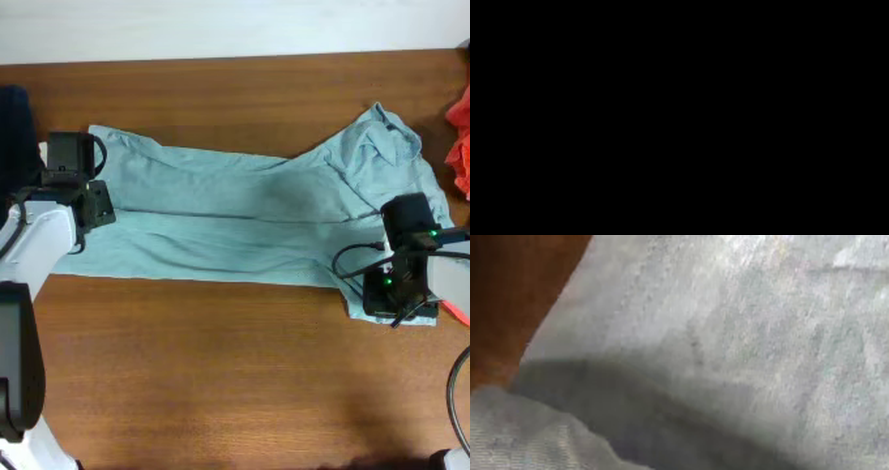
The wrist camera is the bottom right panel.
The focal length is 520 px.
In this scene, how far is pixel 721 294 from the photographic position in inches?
5.38

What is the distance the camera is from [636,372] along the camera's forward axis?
135 mm

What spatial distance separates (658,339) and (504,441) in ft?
0.153

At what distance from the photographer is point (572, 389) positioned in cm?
13.4

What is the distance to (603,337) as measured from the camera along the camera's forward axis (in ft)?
0.443

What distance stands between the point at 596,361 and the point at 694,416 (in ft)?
0.097

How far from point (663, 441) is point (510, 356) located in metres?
0.048

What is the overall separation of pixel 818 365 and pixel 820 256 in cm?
2.8

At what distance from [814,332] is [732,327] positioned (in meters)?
0.021

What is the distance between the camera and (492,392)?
0.134 meters

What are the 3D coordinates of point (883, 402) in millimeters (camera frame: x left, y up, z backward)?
(-51, -13, -136)

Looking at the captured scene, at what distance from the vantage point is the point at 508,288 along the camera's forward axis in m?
0.140

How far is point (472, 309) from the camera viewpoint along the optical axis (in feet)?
0.458

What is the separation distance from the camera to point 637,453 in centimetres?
13.5

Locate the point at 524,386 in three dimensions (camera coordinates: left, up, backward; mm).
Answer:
(42, -9, -136)

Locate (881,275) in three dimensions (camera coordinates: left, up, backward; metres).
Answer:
(-0.051, 0.020, -0.138)

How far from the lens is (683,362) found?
136 mm

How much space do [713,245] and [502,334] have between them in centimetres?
6.2
